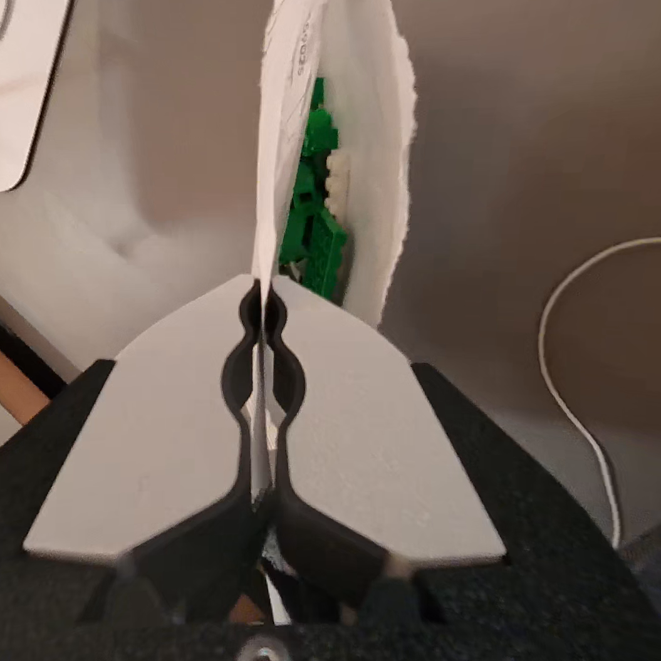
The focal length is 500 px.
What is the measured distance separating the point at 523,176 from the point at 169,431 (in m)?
0.220

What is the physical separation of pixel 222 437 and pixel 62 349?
31.6 centimetres

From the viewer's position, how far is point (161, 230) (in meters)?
0.298

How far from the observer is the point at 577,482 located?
0.897ft

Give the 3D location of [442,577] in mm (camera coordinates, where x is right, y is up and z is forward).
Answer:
(13, -30, 65)

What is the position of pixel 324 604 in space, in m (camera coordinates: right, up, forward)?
(-0.004, -0.083, 0.158)

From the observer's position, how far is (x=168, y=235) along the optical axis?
29.8 centimetres

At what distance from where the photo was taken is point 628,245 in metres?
0.242

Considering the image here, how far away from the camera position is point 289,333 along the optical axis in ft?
0.340

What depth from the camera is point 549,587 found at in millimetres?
66

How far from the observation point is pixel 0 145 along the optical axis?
0.308m

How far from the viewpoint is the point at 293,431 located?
8.2cm

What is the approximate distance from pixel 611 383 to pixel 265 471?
180mm

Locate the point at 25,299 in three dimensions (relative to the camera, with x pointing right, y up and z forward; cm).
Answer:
(-22.5, 2.4, 33.7)

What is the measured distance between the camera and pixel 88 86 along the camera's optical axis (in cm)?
28.7
